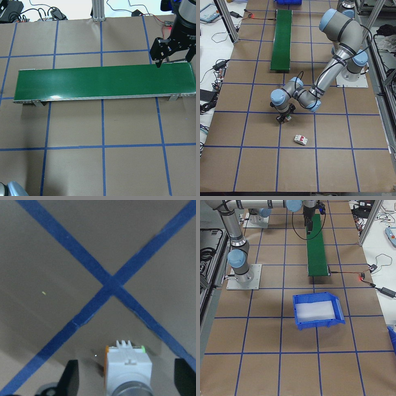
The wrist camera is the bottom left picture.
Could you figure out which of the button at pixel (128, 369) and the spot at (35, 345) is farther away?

The spot at (35, 345).

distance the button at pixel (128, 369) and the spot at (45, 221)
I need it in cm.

11.8 cm.

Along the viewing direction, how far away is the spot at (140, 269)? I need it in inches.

5.7 in.

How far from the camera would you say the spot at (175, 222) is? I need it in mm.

137 mm.

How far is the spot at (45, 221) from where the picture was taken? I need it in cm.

13.5 cm.

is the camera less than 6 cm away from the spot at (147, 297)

No.

